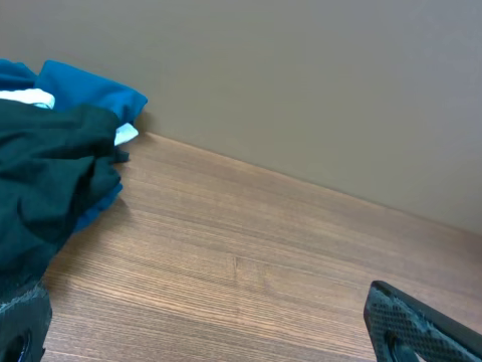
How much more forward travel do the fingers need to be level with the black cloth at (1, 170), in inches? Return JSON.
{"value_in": 7.9}

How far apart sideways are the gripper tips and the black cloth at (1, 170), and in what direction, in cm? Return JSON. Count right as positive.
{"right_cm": -19.2}

